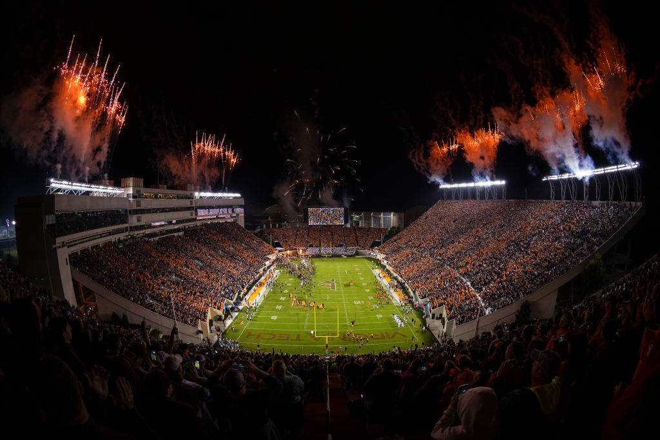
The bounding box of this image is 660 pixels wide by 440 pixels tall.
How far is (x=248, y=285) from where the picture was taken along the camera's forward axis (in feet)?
127

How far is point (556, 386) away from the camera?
337cm

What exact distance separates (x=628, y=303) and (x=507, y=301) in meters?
17.7

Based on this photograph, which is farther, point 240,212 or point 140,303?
point 240,212

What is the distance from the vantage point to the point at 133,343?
6.86 metres

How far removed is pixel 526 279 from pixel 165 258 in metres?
35.1

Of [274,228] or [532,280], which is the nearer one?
[532,280]

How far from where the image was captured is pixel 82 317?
14.5 metres

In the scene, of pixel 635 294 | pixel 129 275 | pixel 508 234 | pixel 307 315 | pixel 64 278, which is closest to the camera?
pixel 635 294

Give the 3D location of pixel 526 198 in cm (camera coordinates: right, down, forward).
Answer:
(3098, -335, 4950)

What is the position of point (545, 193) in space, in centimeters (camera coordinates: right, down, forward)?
(3358, -412, 4900)

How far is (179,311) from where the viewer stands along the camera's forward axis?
975 inches

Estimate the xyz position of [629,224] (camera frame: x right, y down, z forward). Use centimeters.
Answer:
(2436, 37, 2559)

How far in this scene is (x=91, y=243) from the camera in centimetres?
2733

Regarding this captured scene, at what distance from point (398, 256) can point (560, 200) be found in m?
22.7

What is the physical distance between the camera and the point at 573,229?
30.3 metres

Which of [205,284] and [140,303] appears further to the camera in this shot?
[205,284]

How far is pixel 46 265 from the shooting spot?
20797 millimetres

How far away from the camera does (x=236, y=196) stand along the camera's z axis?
72125mm

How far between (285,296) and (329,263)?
21335mm

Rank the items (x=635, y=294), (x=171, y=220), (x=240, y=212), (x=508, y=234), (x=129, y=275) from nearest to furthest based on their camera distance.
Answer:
1. (x=635, y=294)
2. (x=129, y=275)
3. (x=508, y=234)
4. (x=171, y=220)
5. (x=240, y=212)

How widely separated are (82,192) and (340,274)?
33222mm

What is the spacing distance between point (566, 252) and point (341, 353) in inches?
827
